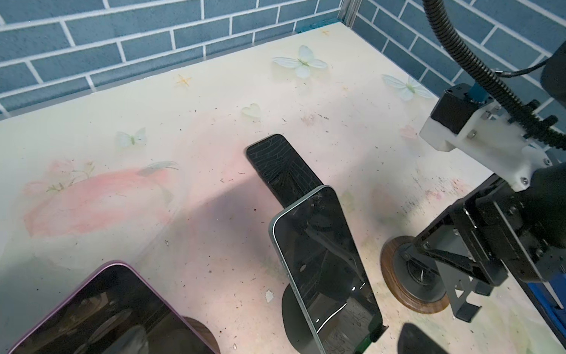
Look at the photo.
Quick one: depth of the point at column 165, row 171 in meters? A rough figure will do. about 0.35 metres
The point at column 177, row 47 vs the point at column 283, row 353: is the first one nearer the camera? Write 1 for yes and 0 for no. 0
Compare the point at column 374, row 109 with the point at column 244, row 163: which one is closer to the camera? the point at column 244, row 163
Report the depth value at the point at column 303, row 109. Give it in meters. A rough figure will do. about 0.48 metres
Range to the point at column 199, row 2 in meters? A rough figure will do. about 0.46 metres
